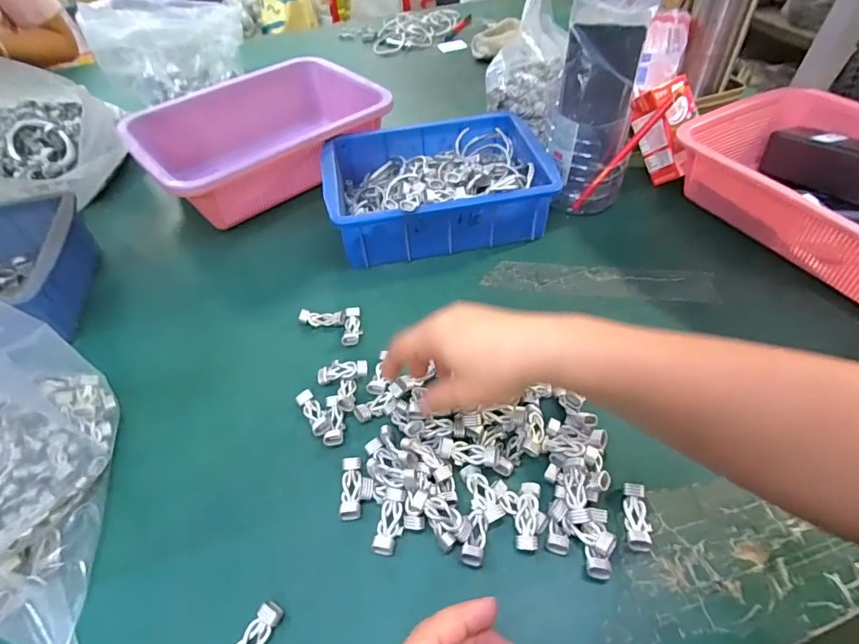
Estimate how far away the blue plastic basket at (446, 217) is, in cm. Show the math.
Endpoints: (324, 206), (557, 169)
Physical size ≈ 27.7 cm
Apparent size = √((557 - 324)² + (206 - 169)²) = 236 px
Focal length ≈ 460 px
Depth = focal length × physical size / apparent size = 460 × 27.7 / 236 = 54.0 cm
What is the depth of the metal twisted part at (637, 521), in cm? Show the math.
Endpoints: (630, 483), (642, 552)
Physical size ≈ 4.9 cm
Apparent size = √((642 - 630)² + (552 - 483)²) = 70 px
Depth = focal length × physical size / apparent size = 460 × 4.9 / 70 = 32.2 cm
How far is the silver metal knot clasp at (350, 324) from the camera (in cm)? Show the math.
Endpoints: (354, 307), (350, 346)
Physical size ≈ 3.9 cm
Apparent size = √((354 - 350)² + (346 - 307)²) = 39 px
Depth = focal length × physical size / apparent size = 460 × 3.9 / 39 = 46.0 cm
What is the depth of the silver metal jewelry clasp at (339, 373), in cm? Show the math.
Endpoints: (317, 375), (367, 365)
Physical size ≈ 4.6 cm
Apparent size = √((367 - 317)² + (375 - 365)²) = 51 px
Depth = focal length × physical size / apparent size = 460 × 4.6 / 51 = 41.5 cm
